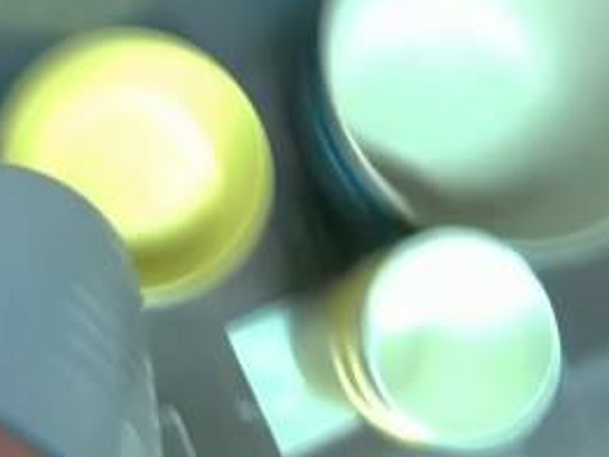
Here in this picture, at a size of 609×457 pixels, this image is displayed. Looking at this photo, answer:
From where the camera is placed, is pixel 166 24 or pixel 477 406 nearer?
pixel 477 406

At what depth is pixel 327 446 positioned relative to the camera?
402 mm

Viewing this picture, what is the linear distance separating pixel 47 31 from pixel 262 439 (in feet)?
0.80

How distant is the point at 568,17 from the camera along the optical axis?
39.4 cm

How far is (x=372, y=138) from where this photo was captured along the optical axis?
1.338ft

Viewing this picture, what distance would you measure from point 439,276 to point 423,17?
6.21 inches

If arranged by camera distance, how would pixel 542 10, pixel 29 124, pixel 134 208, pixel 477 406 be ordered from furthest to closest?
1. pixel 542 10
2. pixel 134 208
3. pixel 29 124
4. pixel 477 406

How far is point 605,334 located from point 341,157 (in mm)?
213

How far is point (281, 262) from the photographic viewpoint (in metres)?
0.41

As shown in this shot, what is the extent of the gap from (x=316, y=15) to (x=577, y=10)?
13.3 cm

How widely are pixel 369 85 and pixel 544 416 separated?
20.4 centimetres

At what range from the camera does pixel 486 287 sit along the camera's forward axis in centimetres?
30.7

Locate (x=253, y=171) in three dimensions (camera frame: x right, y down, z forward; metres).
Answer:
(-0.025, -0.026, 0.348)

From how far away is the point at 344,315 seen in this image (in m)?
0.32

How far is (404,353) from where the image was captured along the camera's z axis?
0.30 meters

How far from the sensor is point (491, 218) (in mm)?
397

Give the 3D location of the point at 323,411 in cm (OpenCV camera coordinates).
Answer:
(0.8, 9.6, 40.5)

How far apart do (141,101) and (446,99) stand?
6.27 inches

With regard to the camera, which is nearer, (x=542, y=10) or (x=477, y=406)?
(x=477, y=406)

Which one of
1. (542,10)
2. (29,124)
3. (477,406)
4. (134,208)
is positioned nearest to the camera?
(477,406)

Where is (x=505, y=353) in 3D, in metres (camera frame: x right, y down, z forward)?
(0.073, 0.047, 0.305)

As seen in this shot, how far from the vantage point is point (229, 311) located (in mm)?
399
